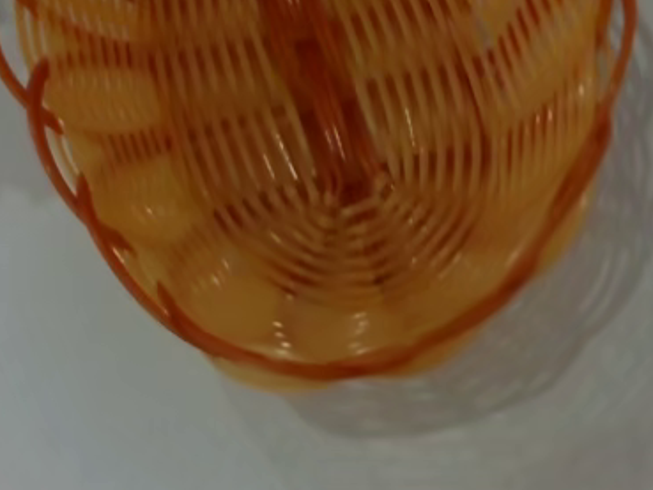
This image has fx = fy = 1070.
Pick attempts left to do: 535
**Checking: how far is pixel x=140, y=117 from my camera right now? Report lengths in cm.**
Approximately 26.9 cm.

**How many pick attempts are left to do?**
There are 535 pick attempts left to do.

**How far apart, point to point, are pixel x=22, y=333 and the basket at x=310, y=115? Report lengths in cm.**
Roughly 9.4 cm.

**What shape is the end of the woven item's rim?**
Rounded, like an oval's end

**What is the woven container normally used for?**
Holding things like fruit or bread

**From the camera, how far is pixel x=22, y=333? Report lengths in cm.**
28.0 cm, roughly.

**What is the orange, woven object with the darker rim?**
It is a woven basket.

